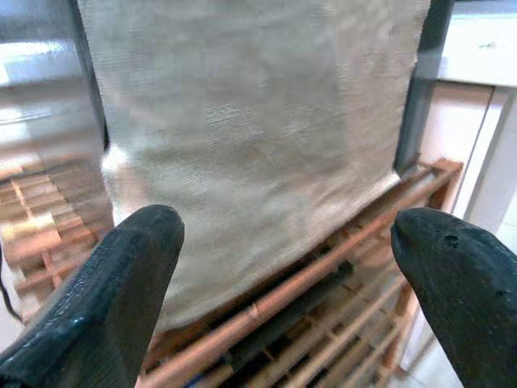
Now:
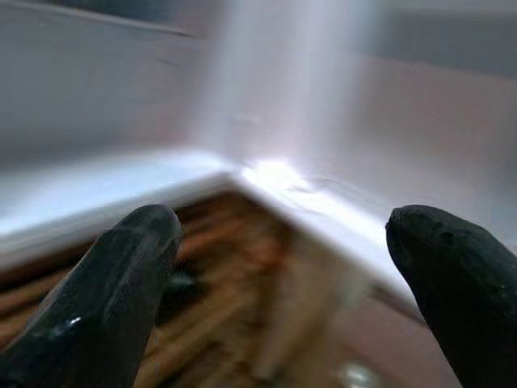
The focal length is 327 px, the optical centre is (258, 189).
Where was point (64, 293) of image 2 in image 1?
on the gripper
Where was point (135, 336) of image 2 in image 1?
on the gripper
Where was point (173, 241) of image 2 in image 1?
on the gripper
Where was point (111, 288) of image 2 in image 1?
on the gripper
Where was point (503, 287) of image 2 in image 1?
on the gripper
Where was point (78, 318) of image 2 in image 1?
on the gripper
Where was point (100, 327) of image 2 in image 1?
on the gripper
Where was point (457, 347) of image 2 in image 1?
on the gripper
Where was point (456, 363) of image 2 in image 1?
on the gripper
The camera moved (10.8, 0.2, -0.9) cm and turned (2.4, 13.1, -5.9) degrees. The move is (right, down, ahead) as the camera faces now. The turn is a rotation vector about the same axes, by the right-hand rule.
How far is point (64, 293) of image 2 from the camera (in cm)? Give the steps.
In image 1: it moves with the camera, so can't triangulate
Depth by eye ≈ 5.9 cm
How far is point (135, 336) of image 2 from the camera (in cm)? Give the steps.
In image 1: it moves with the camera, so can't triangulate
Depth by eye ≈ 6.9 cm
